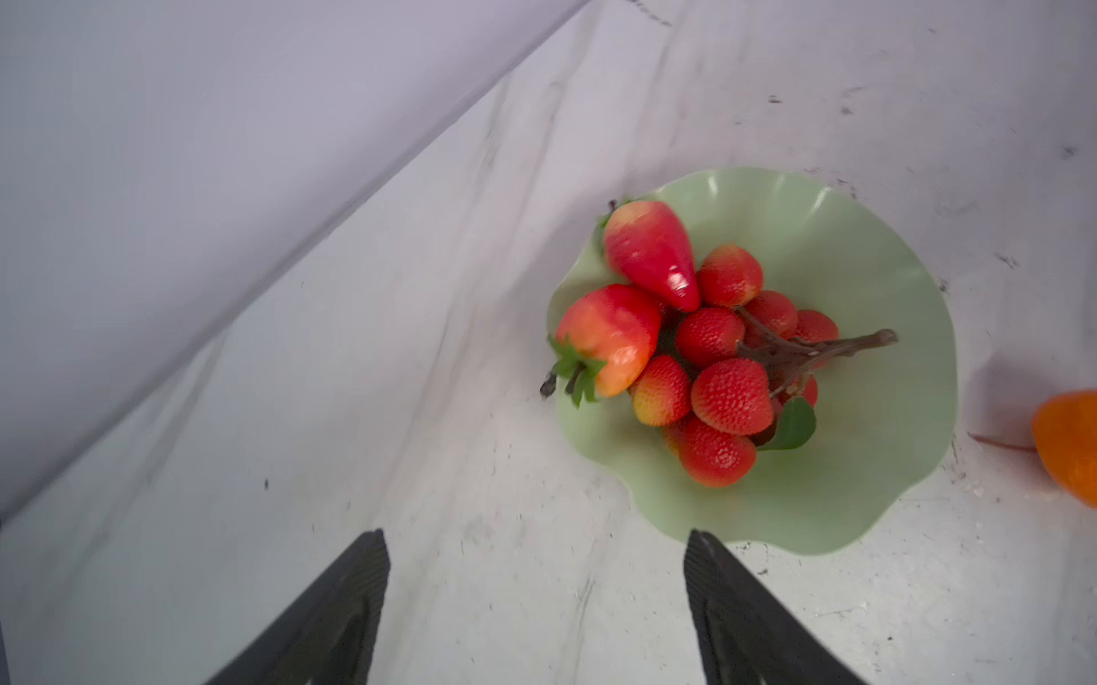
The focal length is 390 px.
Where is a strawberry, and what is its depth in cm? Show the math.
Pixel: (649, 253)
Edges: (639, 201), (656, 296)
Size in the image = sqrt((656 - 639)**2 + (296 - 201)**2) = 97 px
True size ~ 5.7 cm
Depth = focal length * true size / size in the image = 390 * 5.7 / 97 = 22.9 cm
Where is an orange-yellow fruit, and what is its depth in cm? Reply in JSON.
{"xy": [660, 391], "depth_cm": 22.4}
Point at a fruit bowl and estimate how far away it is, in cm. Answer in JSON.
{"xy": [817, 493], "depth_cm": 21.9}
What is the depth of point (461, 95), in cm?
42.8
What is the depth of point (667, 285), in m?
0.233
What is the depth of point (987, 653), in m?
0.219
